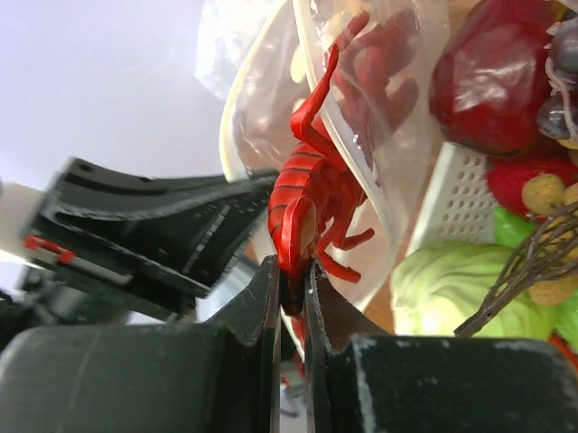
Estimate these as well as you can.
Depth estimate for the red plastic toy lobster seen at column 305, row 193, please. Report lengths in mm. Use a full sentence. From the lens, the red plastic toy lobster seen at column 305, row 193 is about 140 millimeters away.
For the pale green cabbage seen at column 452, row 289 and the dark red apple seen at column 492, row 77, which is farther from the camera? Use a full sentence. Checking the pale green cabbage seen at column 452, row 289 against the dark red apple seen at column 492, row 77, the farther from the camera turns out to be the pale green cabbage.
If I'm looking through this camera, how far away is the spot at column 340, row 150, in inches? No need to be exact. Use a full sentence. The z-distance from the camera to the spot at column 340, row 150 is 6 inches.
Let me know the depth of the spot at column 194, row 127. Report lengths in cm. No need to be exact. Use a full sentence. The estimated depth of the spot at column 194, row 127 from the camera is 68 centimeters.
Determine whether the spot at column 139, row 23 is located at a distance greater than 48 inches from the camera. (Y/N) N.
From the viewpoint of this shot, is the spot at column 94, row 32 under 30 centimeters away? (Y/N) N.
